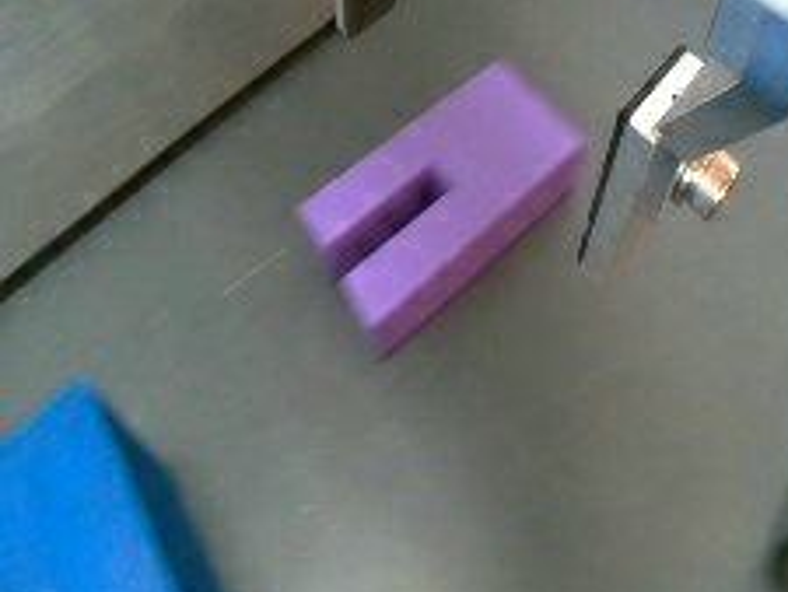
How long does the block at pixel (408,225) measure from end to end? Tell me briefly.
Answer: Lengthwise, the block at pixel (408,225) comes in at around 10.3 cm.
